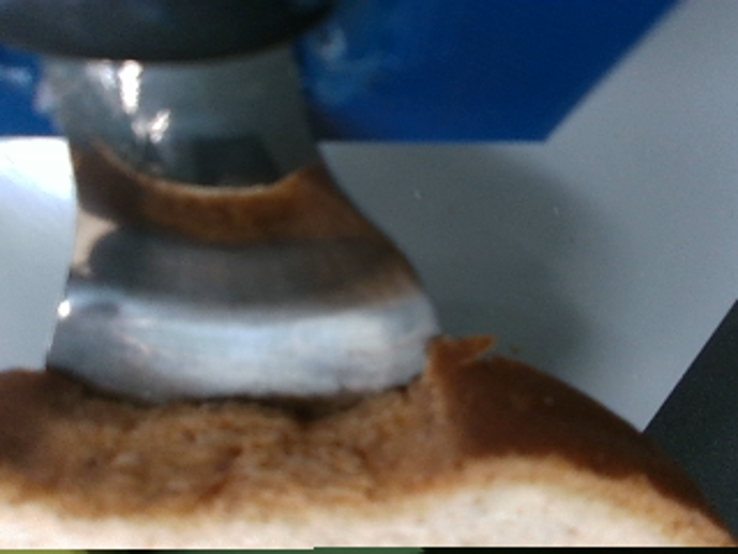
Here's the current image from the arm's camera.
Q: Find the depth of the point at (510, 275). Roughly is fine.
A: about 6 in
Q: In this picture, how far from the camera is the point at (554, 234)? Roughly is fine.
A: about 6 in
Q: How much distance separates the camera from the point at (543, 151)? Roughly is fine.
A: about 6 in
Q: From the camera's point of view, is the point at (536, 356) more than 2.7 in away?
A: yes
Q: Is the point at (656, 105) in excess of 10 in from the lens?
A: no
Q: What distance separates the point at (524, 197) from the camera? Roughly is fine.
A: about 6 in
Q: Q: distance between the point at (656, 105) and the point at (543, 151)? Roughly is fine.
A: about 1 in
Q: Depth to the point at (665, 160), please. Roughly is fine.
A: about 6 in
